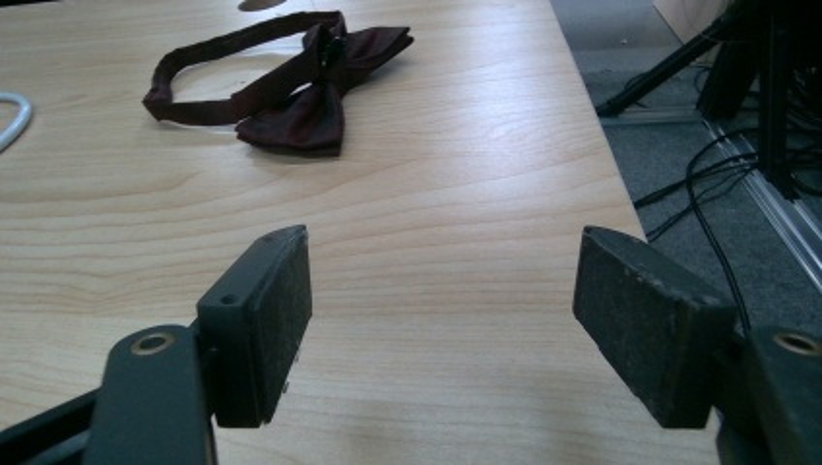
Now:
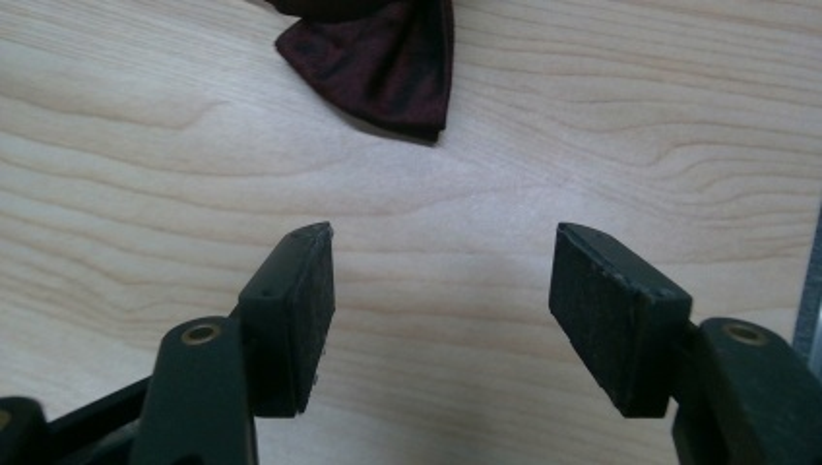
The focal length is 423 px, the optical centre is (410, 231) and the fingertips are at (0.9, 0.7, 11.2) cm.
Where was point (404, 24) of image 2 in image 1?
[313, 104]
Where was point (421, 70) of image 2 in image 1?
[323, 118]
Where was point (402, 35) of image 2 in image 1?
[313, 109]
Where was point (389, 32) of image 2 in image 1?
[303, 107]
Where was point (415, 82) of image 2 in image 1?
[320, 122]
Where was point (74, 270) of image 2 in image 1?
[68, 278]
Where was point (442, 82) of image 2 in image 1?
[336, 120]
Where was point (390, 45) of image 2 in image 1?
[304, 113]
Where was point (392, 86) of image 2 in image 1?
[306, 129]
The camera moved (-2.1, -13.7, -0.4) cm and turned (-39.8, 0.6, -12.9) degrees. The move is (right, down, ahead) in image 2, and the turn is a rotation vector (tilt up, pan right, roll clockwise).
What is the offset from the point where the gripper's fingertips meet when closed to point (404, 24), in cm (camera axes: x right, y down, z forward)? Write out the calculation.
Same point in image 1: (313, 104)
Lens distortion: small
Corrected for the turn = (313, 104) rotated by (39.8, -0.6, 12.9) degrees = (338, -453)
Shift in y = -453 − 24 = -477 px
Pixels from centre = -453 − 231 = -684 px
Depth = (focal length × move down − pixels from centre × move ahead) ÷ shift = (423 × (-13.7) − (-684) × (-0.4)) ÷ (-477) = (-5795.1 − 273.6) ÷ (-477) = -6068.7 ÷ (-477) = 12.7 cm
Right of the camera = (x − centre x) × depth ÷ focal length = (404 − 410) × 12.7 ÷ 423 = -0.2 cm
Down from the camera = (y − centre y) × depth ÷ focal length = (24 − 231) × 12.7 ÷ 423 = -6.2 cm
From the fingertips = (right, down, depth) − fingertips = (-0.2, -6.2, 12.7) − (0.9, 0.7, 11.2) = (-1.1, -6.9, 1.5) cm
Between the fingers? no
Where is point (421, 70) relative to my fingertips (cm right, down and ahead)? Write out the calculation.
Same point in image 1: (323, 118)
Lens distortion: small
Corrected for the turn = (323, 118) rotated by (39.8, -0.6, 12.9) degrees = (352, -405)
Shift in y = -405 − 70 = -475 px
Pixels from centre = -405 − 231 = -636 px
Depth = (focal length × move down − pixels from centre × move ahead) ÷ shift = (423 × (-13.7) − (-636) × (-0.4)) ÷ (-475) = (-5795.1 − 254.4) ÷ (-475) = -6049.5 ÷ (-475) = 12.7 cm
Right of the camera = (x − centre x) × depth ÷ focal length = (421 − 410) × 12.7 ÷ 423 = 0.3 cm
Down from the camera = (y − centre y) × depth ÷ focal length = (70 − 231) × 12.7 ÷ 423 = -4.8 cm
From the fingertips = (right, down, depth) − fingertips = (0.3, -4.8, 12.7) − (0.9, 0.7, 11.2) = (-0.6, -5.5, 1.5) cm
Between the fingers? no
